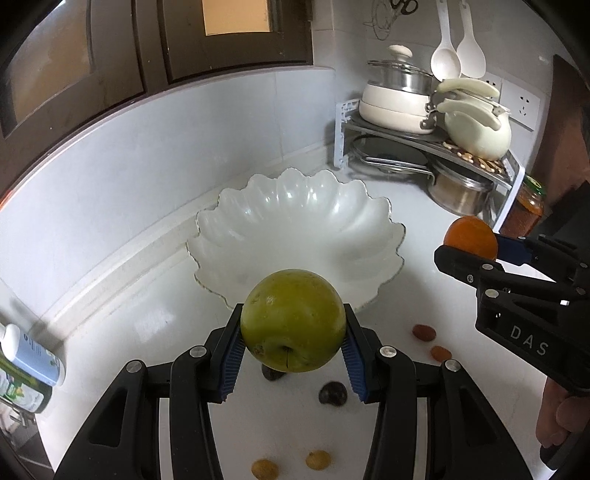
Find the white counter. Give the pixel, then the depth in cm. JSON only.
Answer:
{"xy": [424, 295], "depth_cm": 27.3}

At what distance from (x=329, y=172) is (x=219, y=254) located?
0.749 ft

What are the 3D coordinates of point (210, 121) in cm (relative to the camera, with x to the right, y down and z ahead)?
(-13.0, -20.4, 30.3)

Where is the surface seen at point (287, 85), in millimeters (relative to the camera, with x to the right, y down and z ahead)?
(-10, -318, 358)

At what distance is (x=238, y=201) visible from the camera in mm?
356

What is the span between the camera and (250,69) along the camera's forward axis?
34.0cm

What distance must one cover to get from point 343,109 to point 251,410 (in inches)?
20.94

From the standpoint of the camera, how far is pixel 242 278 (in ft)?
0.98

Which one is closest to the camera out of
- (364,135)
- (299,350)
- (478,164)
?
(299,350)

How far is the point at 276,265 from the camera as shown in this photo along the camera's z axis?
0.32 metres

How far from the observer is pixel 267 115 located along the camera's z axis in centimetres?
37.0

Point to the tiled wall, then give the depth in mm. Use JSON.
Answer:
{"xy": [184, 148], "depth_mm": 298}

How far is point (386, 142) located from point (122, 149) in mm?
605

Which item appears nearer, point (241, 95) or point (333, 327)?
point (333, 327)

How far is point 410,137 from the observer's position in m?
0.35

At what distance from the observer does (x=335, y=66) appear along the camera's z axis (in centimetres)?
40.3

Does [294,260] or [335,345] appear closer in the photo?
[335,345]

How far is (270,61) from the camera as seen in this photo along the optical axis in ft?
1.18

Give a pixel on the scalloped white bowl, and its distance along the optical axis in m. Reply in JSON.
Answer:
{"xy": [295, 222], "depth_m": 0.374}

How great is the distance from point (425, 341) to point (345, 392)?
0.399ft
